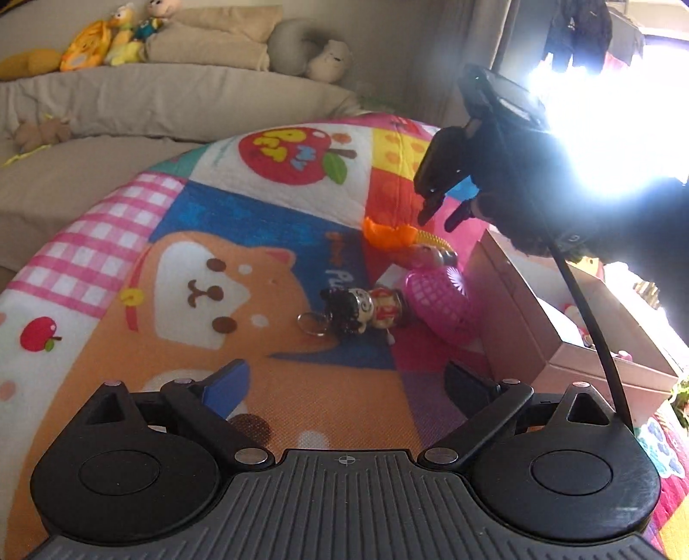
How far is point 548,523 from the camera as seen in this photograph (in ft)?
0.11

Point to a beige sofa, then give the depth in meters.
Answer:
(129, 98), 0.779 meters

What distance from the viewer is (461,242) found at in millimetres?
406

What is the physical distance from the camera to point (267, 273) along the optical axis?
25.6cm

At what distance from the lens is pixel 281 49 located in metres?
0.86

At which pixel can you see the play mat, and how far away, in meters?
(206,223), 0.270 meters

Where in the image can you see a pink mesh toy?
(439,300)

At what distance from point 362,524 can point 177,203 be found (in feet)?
0.99

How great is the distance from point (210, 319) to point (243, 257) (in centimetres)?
7.8

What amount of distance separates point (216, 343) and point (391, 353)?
117 mm

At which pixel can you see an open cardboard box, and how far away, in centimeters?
[555, 338], 16.0 centimeters

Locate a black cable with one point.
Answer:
(590, 319)

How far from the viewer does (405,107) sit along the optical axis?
1.04 metres

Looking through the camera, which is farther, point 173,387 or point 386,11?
point 386,11

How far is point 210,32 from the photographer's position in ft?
2.56

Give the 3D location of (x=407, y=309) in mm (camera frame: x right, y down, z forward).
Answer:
(46, 19, 239)

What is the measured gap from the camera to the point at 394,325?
0.23 meters

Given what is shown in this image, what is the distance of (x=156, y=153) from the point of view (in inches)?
28.69

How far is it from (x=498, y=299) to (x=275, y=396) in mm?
178

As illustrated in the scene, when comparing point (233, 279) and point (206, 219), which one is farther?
point (206, 219)

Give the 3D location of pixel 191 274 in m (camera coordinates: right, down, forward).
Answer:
(-0.115, -0.008, 0.222)

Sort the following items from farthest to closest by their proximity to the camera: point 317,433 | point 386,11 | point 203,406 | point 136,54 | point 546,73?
point 546,73, point 386,11, point 136,54, point 317,433, point 203,406

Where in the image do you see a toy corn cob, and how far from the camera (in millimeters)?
[432, 238], 337 millimeters
